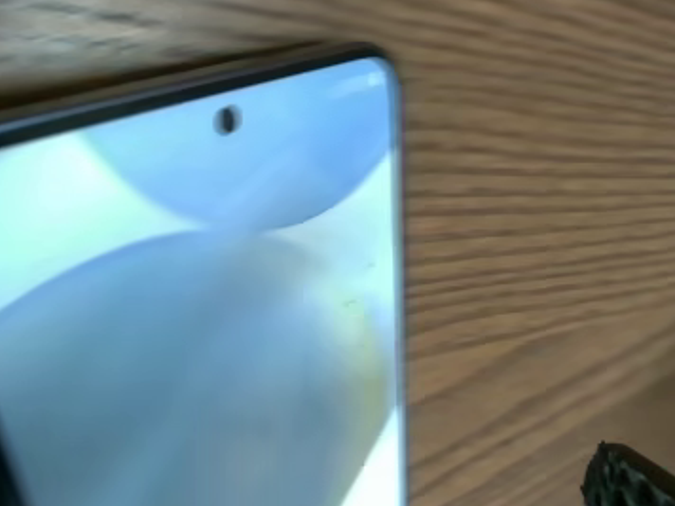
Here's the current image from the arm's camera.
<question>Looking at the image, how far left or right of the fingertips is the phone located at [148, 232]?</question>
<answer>Just about 0.020 metres left.</answer>
